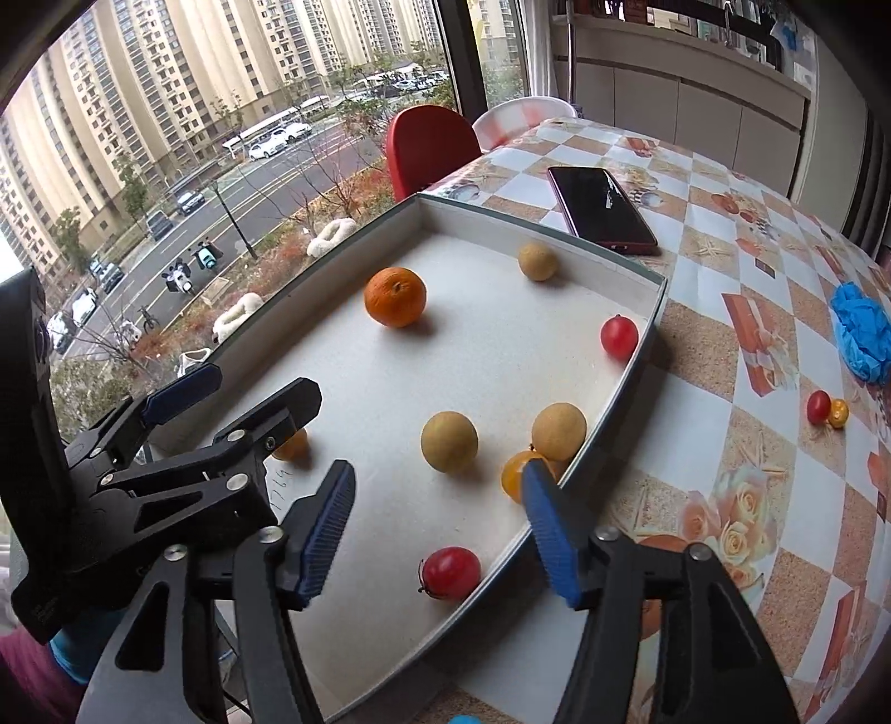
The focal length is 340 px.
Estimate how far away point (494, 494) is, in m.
0.150
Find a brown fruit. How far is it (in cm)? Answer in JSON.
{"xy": [536, 260], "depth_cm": 20.7}
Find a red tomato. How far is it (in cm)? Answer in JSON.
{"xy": [450, 574], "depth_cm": 11.5}
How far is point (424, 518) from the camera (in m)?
0.149
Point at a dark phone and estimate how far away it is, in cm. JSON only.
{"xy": [598, 212], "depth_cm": 25.4}
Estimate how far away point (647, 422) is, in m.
0.155
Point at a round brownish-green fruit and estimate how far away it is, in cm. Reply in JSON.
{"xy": [450, 443], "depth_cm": 14.2}
